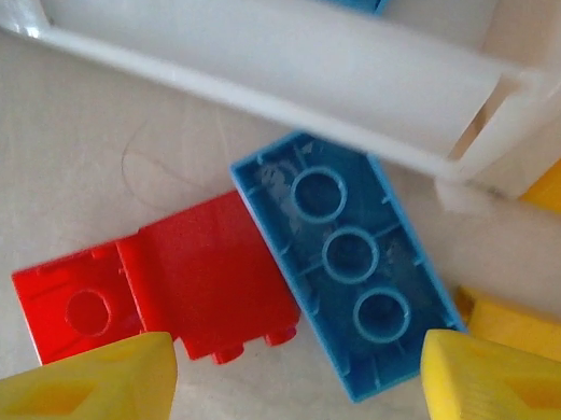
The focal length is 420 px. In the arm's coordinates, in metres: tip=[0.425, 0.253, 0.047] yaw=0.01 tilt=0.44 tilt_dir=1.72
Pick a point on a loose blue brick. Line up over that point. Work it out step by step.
Loose blue brick: at (344, 257)
Where the gripper would land: (301, 328)
Gap right in the picture ≈ 0.011 m
Gap up in the picture ≈ 0.019 m
Picture right, in the arm's axes = (cos(yaw), sin(yaw)) = (cos(0.01), sin(0.01)) = (1.000, 0.010)
Picture up, in the arm's axes = (-sin(yaw), cos(yaw)) = (-0.010, 1.000)
Move = gap right · picture right + gap up · picture up = 0.011 · (1.000, 0.010) + 0.019 · (-0.010, 1.000) = (0.011, 0.019) m
Target = tip + move = (0.425, 0.253) + (0.011, 0.019) = (0.436, 0.272) m
Length of the move = √(0.011² + 0.019²) = 0.022 m
Lined up before the move (within 0.02 m)? 0.022 ≥ 0.02, so no
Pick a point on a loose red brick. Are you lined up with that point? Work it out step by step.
Loose red brick: at (167, 285)
Where the gripper would land: (301, 328)
Gap right in the picture ≈ -0.035 m
Gap up in the picture ≈ 0.011 m
Picture right, in the arm's axes = (cos(yaw), sin(yaw)) = (cos(0.01), sin(0.01)) = (1.000, 0.010)
Picture up, in the arm's axes = (-sin(yaw), cos(yaw)) = (-0.010, 1.000)
Move = gap right · picture right + gap up · picture up = -0.035 · (1.000, 0.010) + 0.011 · (-0.010, 1.000) = (-0.035, 0.011) m
Target = tip + move = (0.425, 0.253) + (-0.035, 0.011) = (0.390, 0.264) m
Length of the move = √((-0.035)² + 0.011²) = 0.037 m
Lined up (within 0.02 m)? 0.037 ≥ 0.02, so no
